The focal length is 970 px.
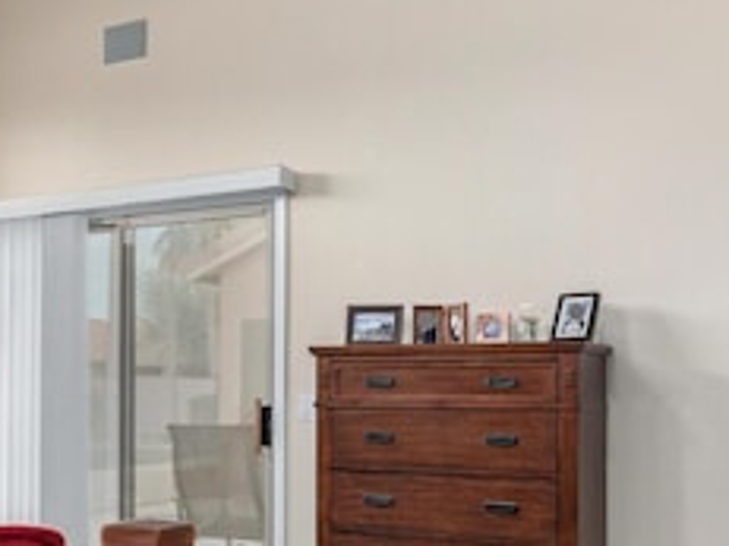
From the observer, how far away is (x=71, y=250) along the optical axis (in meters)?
4.57

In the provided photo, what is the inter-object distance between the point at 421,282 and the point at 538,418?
89 cm

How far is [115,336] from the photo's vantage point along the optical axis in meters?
4.53

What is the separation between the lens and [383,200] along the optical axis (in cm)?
391

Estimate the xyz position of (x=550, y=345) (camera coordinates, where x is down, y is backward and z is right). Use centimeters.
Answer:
(24, -305, 58)

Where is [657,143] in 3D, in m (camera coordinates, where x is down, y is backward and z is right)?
(-0.42, -3.45, 0.99)

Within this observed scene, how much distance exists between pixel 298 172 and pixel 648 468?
183 centimetres

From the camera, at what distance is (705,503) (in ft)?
10.5

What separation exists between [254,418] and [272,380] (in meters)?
0.22

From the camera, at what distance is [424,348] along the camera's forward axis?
3.24 metres

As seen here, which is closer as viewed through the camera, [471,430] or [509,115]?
[471,430]

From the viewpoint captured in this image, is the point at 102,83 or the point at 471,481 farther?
the point at 102,83

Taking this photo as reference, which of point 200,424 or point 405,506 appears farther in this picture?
point 200,424

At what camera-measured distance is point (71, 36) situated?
4.79 m

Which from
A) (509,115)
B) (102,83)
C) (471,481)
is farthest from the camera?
(102,83)

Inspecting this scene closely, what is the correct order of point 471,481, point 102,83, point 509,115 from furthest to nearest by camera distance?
1. point 102,83
2. point 509,115
3. point 471,481

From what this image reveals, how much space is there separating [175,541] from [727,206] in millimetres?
2346

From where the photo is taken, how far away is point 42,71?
4.85m

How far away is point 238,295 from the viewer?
423cm

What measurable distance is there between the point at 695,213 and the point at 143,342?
2468mm

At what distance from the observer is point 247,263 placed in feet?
13.9

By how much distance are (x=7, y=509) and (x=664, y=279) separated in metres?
3.20

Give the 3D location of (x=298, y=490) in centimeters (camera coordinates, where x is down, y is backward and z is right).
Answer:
(90, -390, -28)
